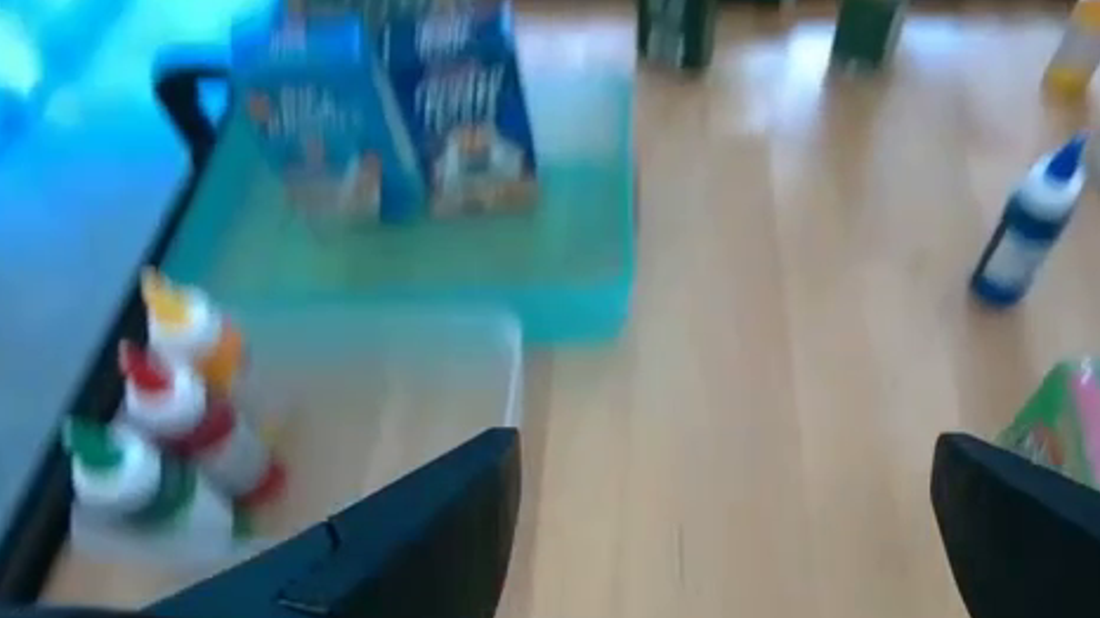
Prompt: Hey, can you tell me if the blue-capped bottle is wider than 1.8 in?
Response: no

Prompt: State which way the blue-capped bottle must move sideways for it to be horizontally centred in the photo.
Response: left

